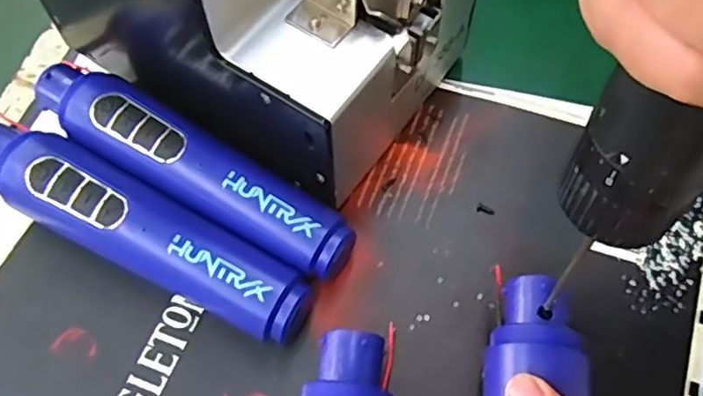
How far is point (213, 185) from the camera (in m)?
0.277
